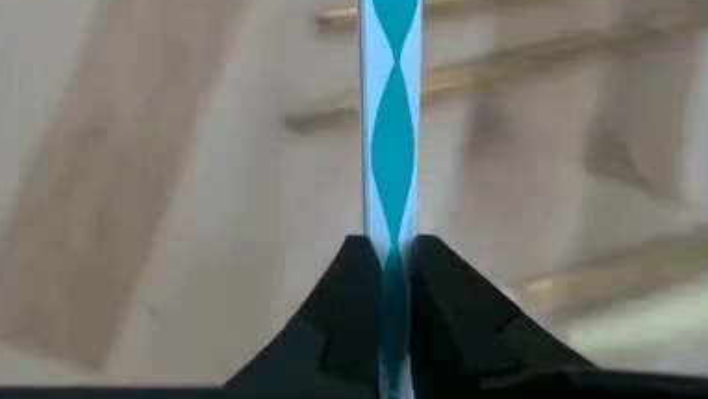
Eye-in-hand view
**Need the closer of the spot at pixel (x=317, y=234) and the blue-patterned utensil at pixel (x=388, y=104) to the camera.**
blue-patterned utensil at pixel (x=388, y=104)

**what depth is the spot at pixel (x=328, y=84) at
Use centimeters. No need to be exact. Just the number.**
20

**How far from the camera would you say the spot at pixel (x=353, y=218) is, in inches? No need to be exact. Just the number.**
8

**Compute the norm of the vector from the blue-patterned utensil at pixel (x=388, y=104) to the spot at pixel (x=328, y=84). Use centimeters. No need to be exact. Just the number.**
11

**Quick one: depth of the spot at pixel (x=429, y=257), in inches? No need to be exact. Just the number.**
4

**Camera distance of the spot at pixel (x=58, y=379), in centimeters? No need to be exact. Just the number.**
18

